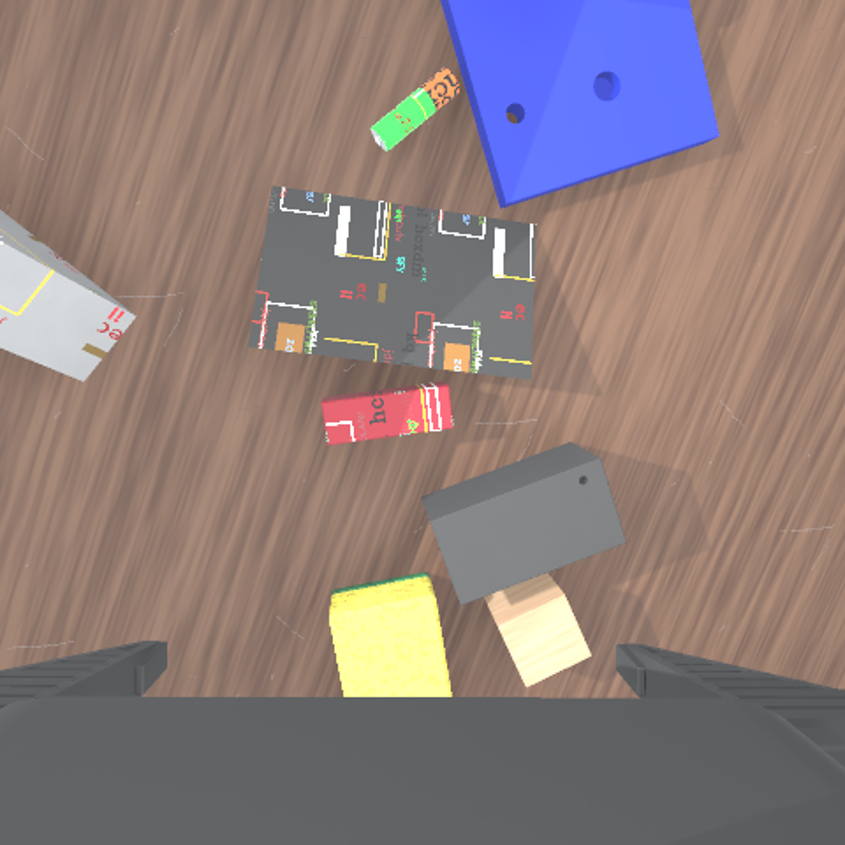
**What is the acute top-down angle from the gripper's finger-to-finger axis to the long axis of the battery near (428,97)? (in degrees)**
Roughly 40°

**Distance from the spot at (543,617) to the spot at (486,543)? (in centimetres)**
Roughly 5.8 cm

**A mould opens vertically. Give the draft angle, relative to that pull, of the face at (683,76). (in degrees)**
Roughly 90°

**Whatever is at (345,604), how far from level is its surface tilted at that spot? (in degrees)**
Roughly 88°

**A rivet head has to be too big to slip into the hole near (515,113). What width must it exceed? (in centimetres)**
Roughly 1.0 cm

